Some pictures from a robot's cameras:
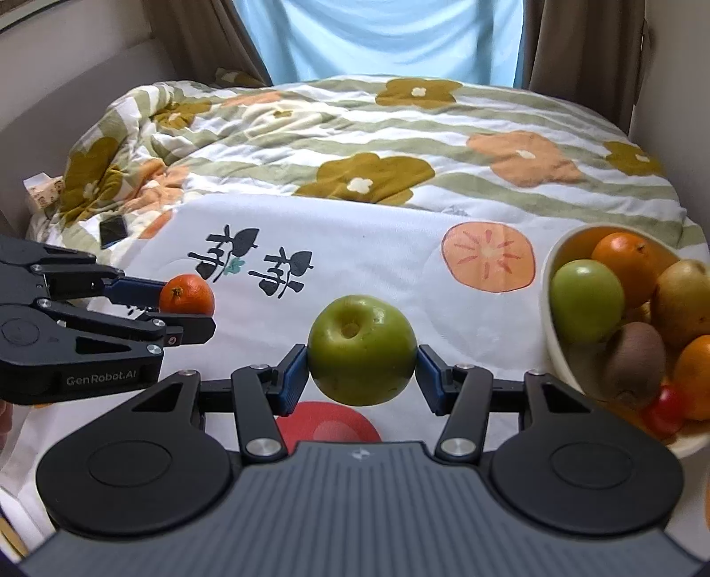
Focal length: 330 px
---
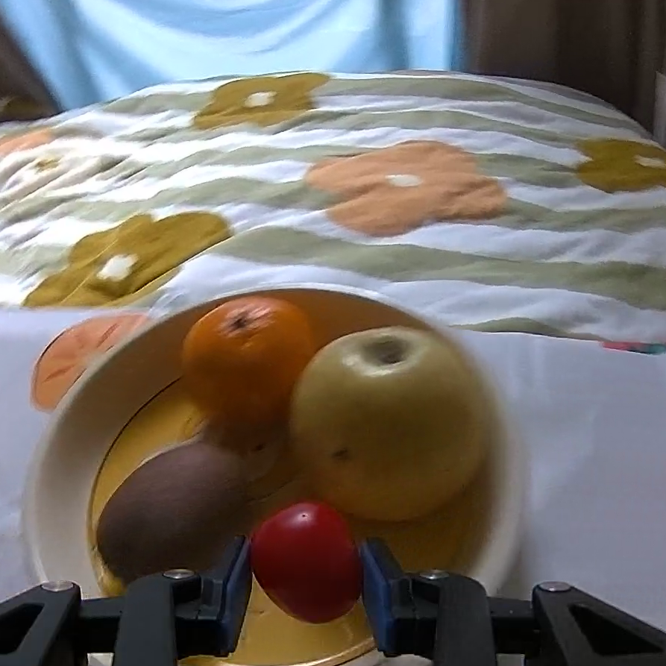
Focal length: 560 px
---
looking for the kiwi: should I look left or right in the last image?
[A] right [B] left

[B]

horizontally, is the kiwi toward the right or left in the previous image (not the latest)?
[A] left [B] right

[B]

